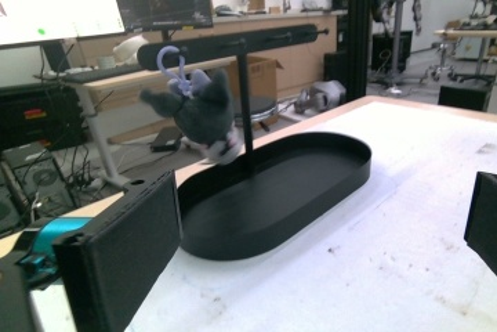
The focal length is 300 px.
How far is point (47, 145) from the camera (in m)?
2.182
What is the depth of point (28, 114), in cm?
206.2
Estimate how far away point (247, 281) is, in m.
0.263
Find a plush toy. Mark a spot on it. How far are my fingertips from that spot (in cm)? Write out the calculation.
Where the fingertips would meet: at (320, 182), depth ~ 11.2 cm
Plush toy: at (196, 101), depth ~ 32.5 cm
Ahead = object depth - fingertip depth = 32.5 - 11.2 = 21.3 cm
Right of the fingertips ~ -11.4 cm
Down from the fingertips ~ -7.5 cm
Straight-line distance = sqrt(ahead**2 + right**2 + down**2) = sqrt(21.3**2 + (-11.4)**2 + (-7.5)**2) = 25.3 cm
